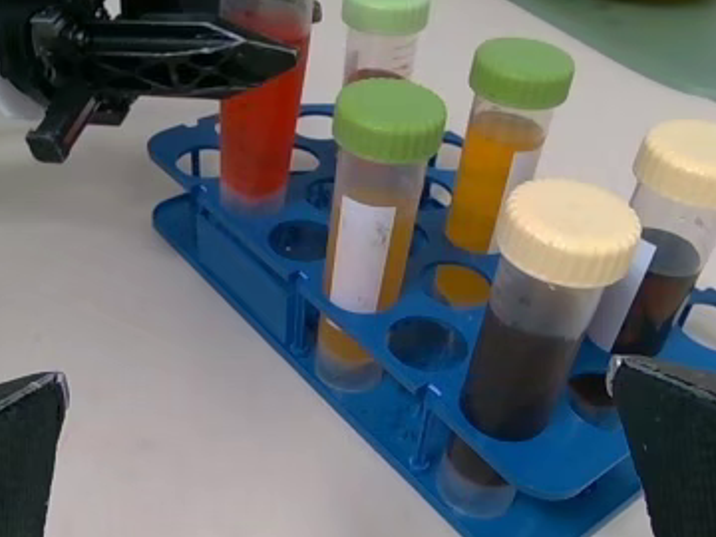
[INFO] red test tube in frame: yep
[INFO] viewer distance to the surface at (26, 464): 8.1 cm
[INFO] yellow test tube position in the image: (502, 162)
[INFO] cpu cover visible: nope
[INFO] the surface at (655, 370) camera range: 9.6 cm
